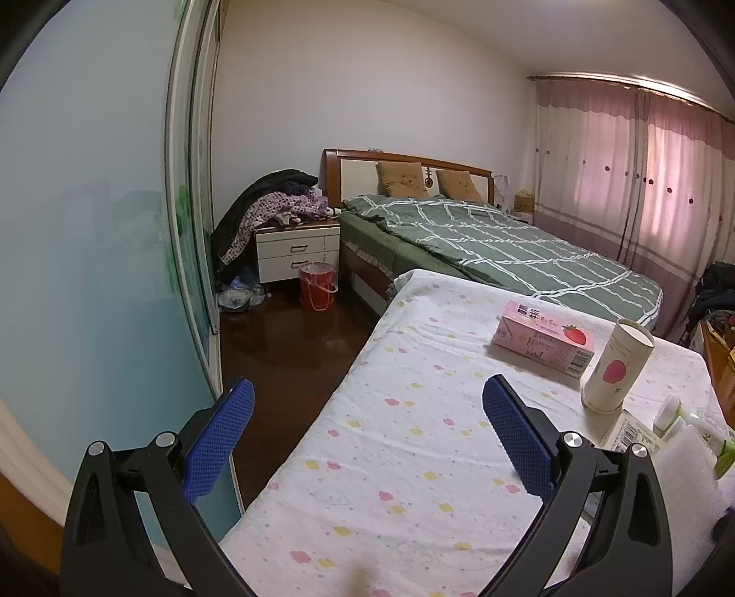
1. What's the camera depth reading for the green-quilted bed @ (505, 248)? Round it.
1.5 metres
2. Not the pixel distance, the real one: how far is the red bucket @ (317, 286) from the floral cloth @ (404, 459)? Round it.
1.6 metres
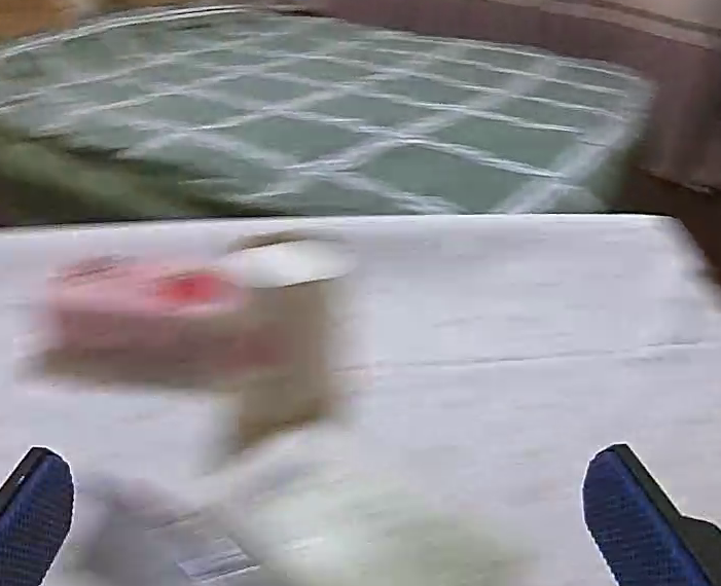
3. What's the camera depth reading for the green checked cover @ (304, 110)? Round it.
1.4 metres
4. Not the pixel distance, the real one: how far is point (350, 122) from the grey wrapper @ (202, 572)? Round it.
1.2 metres
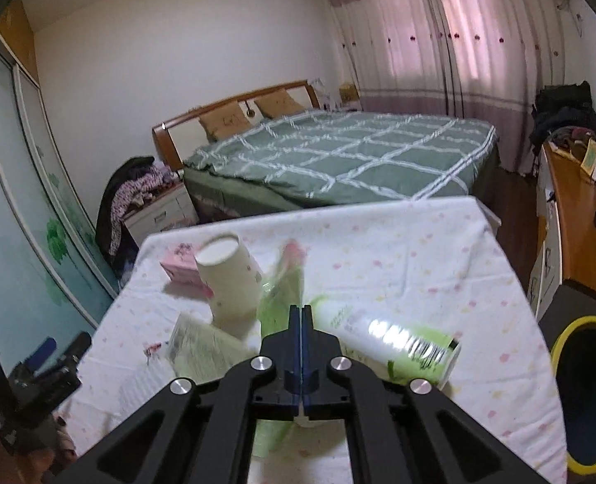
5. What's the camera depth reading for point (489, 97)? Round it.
1.7 metres
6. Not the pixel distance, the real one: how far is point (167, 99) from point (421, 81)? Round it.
2.7 metres
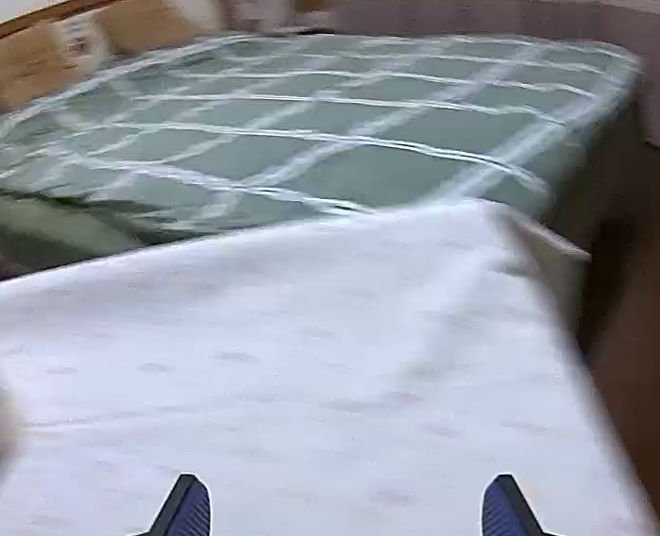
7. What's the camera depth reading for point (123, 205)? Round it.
1.1 metres
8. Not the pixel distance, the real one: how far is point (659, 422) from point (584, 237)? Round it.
0.5 metres
